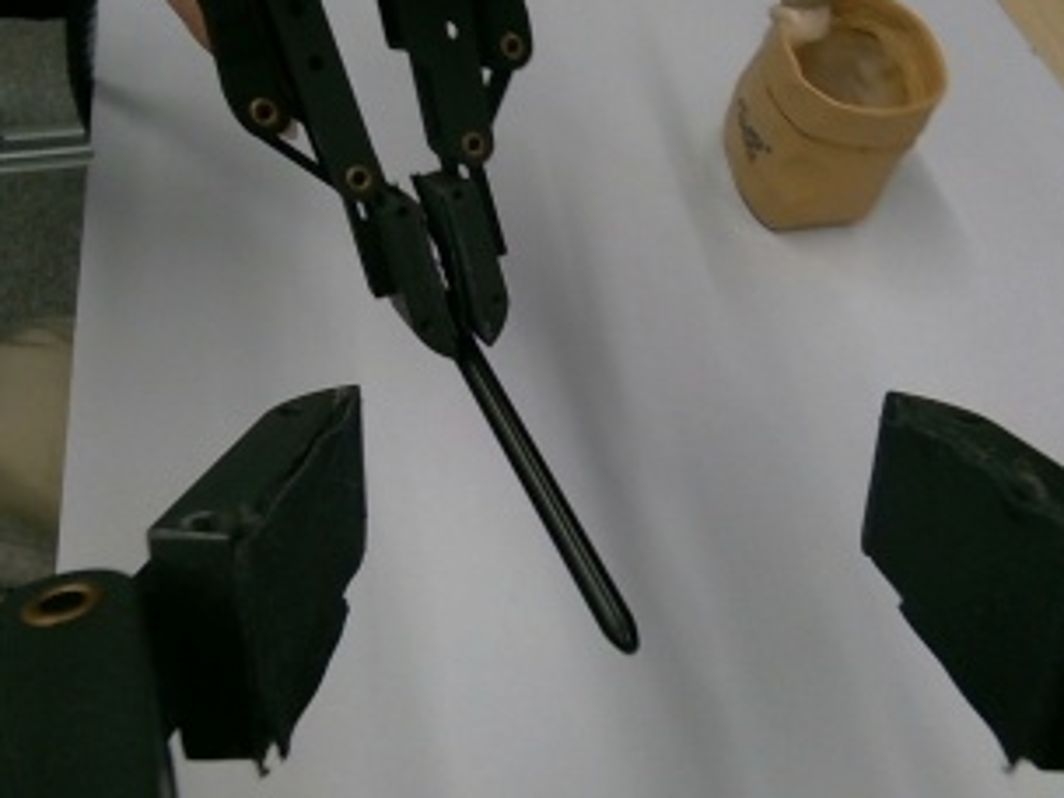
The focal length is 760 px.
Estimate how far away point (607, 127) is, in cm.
38.1
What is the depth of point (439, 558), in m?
0.275
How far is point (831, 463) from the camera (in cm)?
30.0
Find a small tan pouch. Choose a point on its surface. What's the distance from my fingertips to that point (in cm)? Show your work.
Where the fingertips would meet: at (602, 422), depth ≈ 11.2 cm
Small tan pouch: at (869, 78), depth ≈ 34.0 cm
Forward = object depth - fingertip depth = 34.0 - 11.2 = 22.8 cm
Right of the fingertips ≈ 13.8 cm
Down from the fingertips ≈ -14.1 cm
Total distance = √(forward² + right² + down²) = √(22.8² + 13.8² + (-14.1)²) = 30.2 cm
